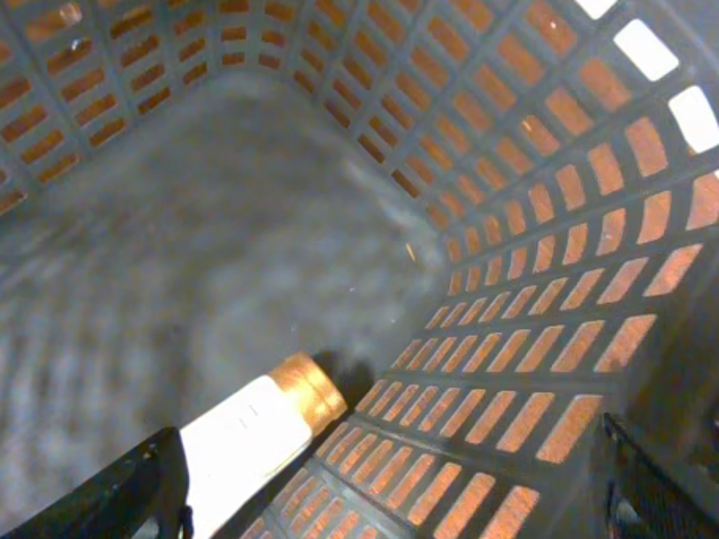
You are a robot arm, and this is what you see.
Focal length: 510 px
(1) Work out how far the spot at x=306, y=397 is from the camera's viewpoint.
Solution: Roughly 29 centimetres
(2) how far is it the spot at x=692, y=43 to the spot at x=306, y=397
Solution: Roughly 25 centimetres
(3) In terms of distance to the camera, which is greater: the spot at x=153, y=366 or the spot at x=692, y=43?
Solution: The spot at x=153, y=366
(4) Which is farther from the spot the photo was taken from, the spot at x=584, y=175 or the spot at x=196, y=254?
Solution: The spot at x=196, y=254
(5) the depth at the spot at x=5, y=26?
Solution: Roughly 22 centimetres
